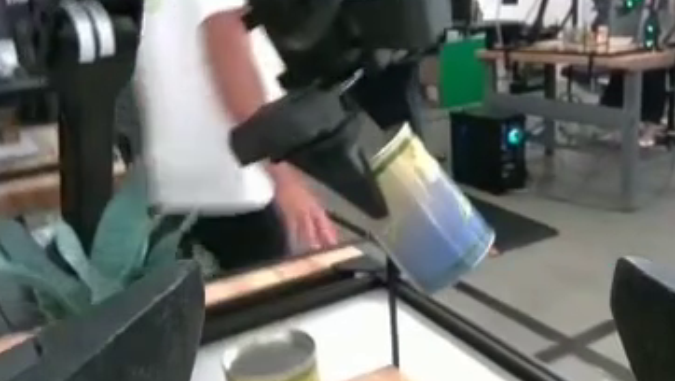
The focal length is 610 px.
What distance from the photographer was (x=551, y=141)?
431.4 centimetres

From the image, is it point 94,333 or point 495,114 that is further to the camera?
point 495,114

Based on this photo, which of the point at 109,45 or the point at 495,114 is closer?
the point at 109,45

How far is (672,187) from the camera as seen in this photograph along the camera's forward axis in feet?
12.329

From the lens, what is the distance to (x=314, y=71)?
1.178 feet

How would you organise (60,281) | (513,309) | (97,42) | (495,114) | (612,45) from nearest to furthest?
(97,42)
(60,281)
(513,309)
(612,45)
(495,114)

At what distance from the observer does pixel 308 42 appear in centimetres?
34.9

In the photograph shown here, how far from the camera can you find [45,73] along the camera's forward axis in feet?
1.698

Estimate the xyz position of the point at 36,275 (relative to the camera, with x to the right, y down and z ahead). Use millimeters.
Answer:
(-300, 85, 617)

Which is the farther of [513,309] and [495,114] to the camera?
[495,114]

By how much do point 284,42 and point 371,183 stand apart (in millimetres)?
100

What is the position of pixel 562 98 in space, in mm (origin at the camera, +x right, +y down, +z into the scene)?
(1527, -626, 4046)

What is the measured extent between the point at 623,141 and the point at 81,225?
351.1cm

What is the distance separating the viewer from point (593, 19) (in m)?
3.575

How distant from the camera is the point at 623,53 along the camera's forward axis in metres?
3.253

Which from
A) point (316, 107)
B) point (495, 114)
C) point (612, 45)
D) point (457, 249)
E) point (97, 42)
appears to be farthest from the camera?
point (495, 114)

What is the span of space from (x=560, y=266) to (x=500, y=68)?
203.4cm

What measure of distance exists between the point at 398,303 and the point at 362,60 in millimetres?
491

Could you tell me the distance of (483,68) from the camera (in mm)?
4469

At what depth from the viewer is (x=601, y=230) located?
10.555 ft

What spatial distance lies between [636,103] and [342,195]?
11.545ft

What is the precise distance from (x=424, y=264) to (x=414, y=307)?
15.88 inches

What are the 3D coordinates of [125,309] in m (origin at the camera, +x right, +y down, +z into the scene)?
(-0.029, 0.016, 0.085)
